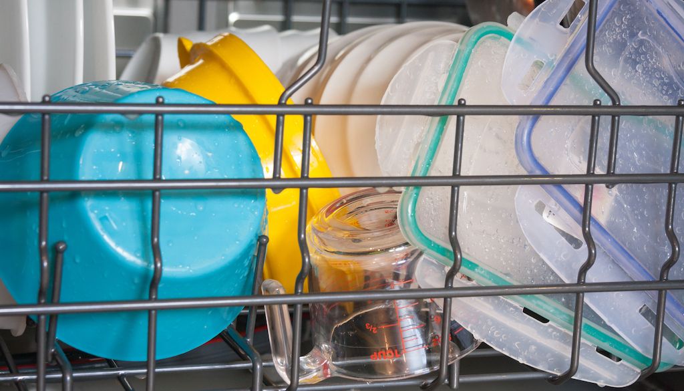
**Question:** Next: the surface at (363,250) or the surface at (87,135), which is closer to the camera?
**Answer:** The surface at (87,135)

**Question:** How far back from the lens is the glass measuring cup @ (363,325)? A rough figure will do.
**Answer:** Around 52 cm

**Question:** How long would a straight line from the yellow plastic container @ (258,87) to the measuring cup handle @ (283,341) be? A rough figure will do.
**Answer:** Around 14 cm

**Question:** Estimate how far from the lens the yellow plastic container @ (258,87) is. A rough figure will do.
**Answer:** Around 56 cm

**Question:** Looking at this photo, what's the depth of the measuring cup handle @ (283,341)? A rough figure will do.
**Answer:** Around 49 cm

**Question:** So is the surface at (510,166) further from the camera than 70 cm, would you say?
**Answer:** No

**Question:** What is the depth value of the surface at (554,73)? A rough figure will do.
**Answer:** Around 48 cm

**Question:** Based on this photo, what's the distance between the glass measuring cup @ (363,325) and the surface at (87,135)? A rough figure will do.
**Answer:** Around 17 cm

